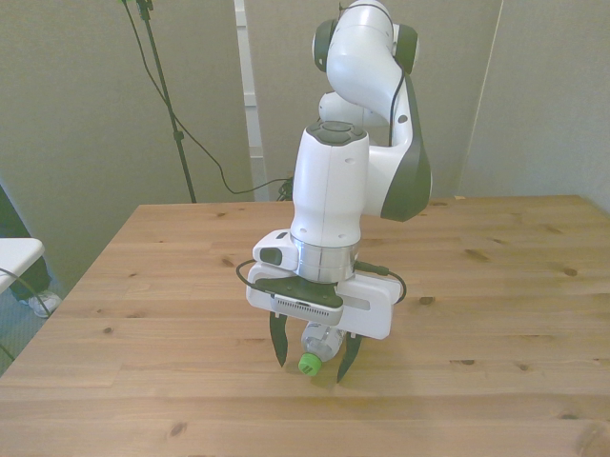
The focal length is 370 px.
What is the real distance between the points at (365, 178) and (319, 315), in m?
0.19
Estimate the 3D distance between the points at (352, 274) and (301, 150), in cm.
16.7
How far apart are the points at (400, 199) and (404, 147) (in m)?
0.08
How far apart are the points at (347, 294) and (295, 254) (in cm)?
8.6
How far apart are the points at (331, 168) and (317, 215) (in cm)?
5.6
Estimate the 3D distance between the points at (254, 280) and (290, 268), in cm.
7.3
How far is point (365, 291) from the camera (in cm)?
45.7
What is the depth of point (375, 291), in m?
0.45
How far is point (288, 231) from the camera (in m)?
0.51
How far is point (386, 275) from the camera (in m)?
0.46
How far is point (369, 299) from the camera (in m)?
0.46
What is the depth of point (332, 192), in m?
0.40
